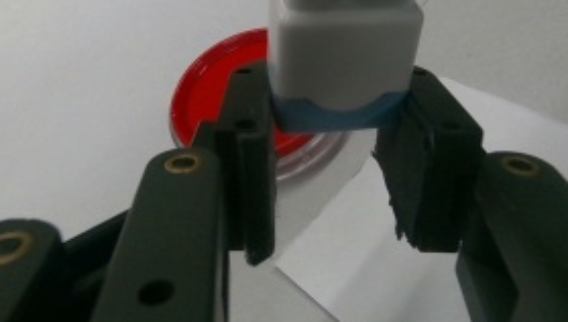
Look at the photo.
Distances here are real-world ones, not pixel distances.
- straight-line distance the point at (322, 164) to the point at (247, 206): 91 mm.
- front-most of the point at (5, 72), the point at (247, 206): The point at (247, 206).
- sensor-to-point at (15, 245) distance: 63 mm.
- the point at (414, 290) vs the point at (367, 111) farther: The point at (414, 290).
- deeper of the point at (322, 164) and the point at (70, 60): The point at (70, 60).
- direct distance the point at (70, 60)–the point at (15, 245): 226 mm.
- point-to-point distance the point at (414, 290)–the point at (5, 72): 263 mm.
